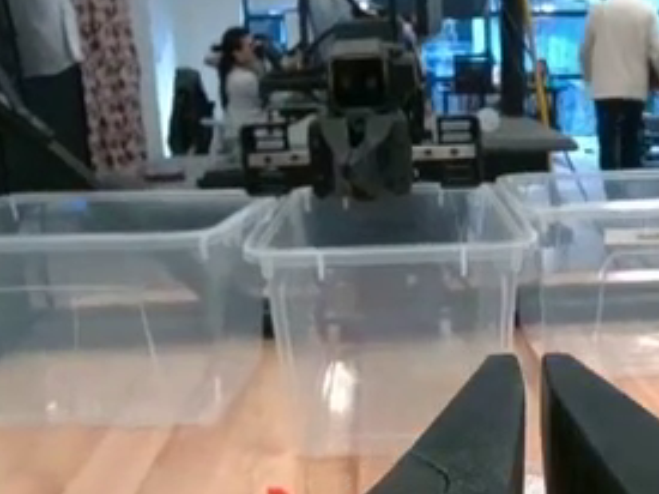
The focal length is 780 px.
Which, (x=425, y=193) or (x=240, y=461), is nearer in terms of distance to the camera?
(x=240, y=461)

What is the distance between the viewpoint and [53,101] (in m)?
5.46

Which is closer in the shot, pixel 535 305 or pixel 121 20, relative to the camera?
pixel 535 305

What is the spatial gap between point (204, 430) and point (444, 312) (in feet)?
0.73

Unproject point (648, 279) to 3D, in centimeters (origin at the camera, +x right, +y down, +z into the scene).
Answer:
(25.3, 2.6, 58.6)

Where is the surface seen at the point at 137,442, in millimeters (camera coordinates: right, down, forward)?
(-130, 137, 572)

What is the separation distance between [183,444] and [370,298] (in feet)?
0.65

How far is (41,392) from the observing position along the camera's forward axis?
1.981ft

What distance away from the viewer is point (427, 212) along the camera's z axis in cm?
65.2

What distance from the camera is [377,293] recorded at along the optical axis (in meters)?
0.46

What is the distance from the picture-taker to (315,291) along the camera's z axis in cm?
45.9

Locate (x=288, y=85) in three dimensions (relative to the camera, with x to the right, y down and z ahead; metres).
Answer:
(-0.029, -0.127, 0.625)

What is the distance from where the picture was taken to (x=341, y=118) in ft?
1.90

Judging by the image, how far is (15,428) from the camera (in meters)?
0.61

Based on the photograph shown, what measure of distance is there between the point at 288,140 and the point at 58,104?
523.6 centimetres

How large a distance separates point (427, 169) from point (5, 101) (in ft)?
1.25

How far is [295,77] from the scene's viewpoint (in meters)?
0.62

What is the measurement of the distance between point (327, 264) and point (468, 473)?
0.38 m

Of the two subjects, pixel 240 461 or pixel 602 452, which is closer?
pixel 602 452

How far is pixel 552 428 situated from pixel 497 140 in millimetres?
1052

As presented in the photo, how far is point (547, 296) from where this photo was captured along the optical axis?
0.59m

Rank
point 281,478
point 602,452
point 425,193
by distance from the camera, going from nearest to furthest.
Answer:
1. point 602,452
2. point 281,478
3. point 425,193

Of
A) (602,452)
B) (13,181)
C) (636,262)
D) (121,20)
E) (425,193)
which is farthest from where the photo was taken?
(121,20)
